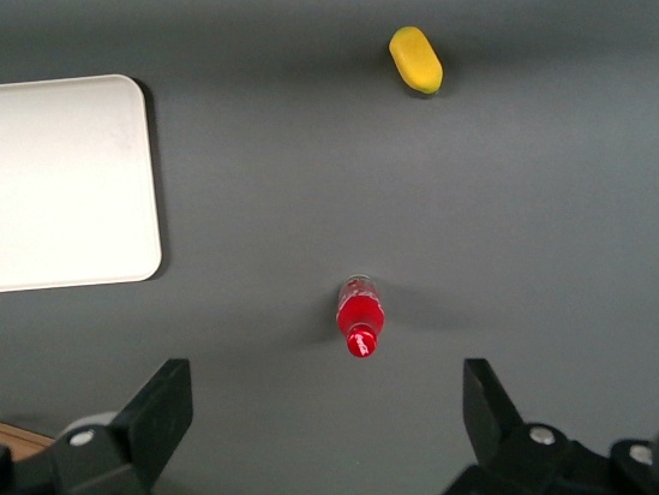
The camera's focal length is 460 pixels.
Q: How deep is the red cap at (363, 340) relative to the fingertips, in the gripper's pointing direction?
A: 26.1 cm
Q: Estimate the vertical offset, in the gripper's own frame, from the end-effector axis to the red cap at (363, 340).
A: down 10.3 cm
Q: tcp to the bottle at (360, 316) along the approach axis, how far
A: 29.7 cm
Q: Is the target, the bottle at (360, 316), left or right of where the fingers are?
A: right
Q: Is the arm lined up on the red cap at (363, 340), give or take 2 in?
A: no
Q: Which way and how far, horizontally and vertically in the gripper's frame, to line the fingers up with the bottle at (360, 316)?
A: right 1.7 cm, down 9.3 cm
